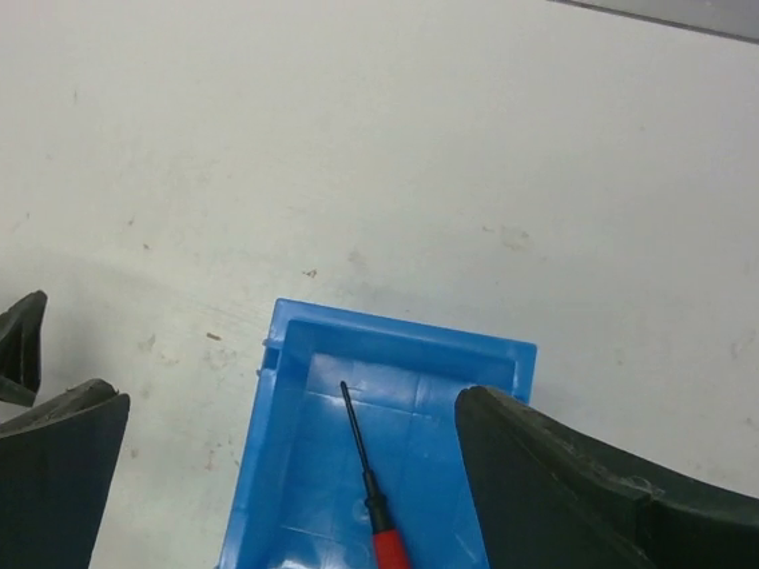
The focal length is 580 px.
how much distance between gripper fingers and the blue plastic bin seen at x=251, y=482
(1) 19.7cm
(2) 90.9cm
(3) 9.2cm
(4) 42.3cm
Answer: (1)
